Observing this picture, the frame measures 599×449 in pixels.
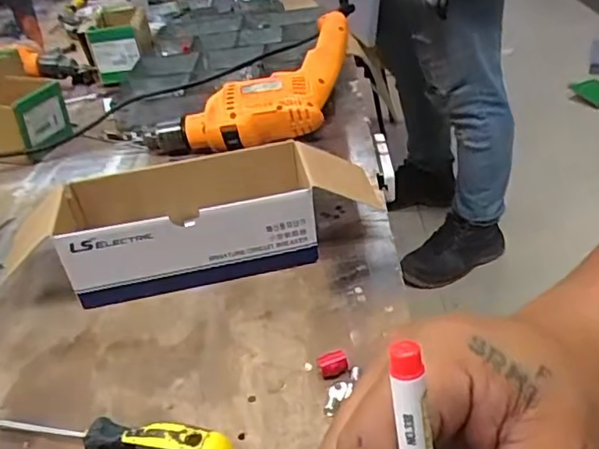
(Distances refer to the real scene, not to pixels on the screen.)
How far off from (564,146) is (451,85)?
907 millimetres

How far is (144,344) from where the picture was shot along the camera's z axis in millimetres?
492

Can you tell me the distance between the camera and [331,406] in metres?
0.414

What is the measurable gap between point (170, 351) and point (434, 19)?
89.1 centimetres

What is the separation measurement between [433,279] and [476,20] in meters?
0.634

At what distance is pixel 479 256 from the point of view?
58.67 inches

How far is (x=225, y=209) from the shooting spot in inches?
19.79

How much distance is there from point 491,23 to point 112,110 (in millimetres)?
788

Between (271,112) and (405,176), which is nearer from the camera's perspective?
(271,112)

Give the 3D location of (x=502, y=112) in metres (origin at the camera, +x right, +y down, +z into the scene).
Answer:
(0.440, -0.241, 1.279)

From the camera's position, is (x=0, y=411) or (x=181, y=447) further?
(x=0, y=411)

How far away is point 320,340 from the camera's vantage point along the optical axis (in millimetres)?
471

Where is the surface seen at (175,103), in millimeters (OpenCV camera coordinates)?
(-171, -167, 821)

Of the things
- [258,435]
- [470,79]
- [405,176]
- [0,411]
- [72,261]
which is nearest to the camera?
[258,435]

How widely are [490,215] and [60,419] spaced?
1.186 metres

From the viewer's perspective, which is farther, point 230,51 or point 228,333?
point 230,51

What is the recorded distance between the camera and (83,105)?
0.973 meters

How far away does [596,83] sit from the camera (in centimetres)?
231.4

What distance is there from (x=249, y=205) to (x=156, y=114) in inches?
15.04

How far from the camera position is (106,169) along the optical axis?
774mm

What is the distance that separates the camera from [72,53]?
4.016 feet

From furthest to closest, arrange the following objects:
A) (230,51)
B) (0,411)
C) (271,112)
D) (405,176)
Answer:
(405,176)
(230,51)
(271,112)
(0,411)

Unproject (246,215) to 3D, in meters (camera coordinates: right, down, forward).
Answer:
(-0.045, -0.007, 0.510)
